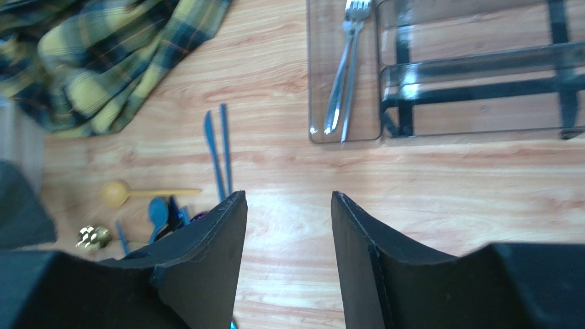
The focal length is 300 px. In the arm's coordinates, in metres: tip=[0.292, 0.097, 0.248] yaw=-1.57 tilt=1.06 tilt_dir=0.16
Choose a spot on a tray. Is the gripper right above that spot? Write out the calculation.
Tray: pixel (474, 61)
Spot straight below the gripper: (341, 203)
Gap right in the image ~ 0.162 m
Gap up in the image ~ 0.164 m
Image right, in the arm's axes = (cos(yaw), sin(yaw)) = (cos(-1.57), sin(-1.57)) = (0.001, -1.000)
Image up, in the arm's axes = (-sin(yaw), cos(yaw)) = (1.000, 0.001)
Move = gap right * image right + gap up * image up = 0.162 * (0.001, -1.000) + 0.164 * (1.000, 0.001) = (0.164, -0.162) m
Target = tip + move = (0.292, 0.097) + (0.164, -0.162) = (0.456, -0.065) m
Length of the move = sqrt(0.164**2 + (-0.162)**2) = 0.231 m
Lined up (within 0.02 m)? 0.231 >= 0.02, so no
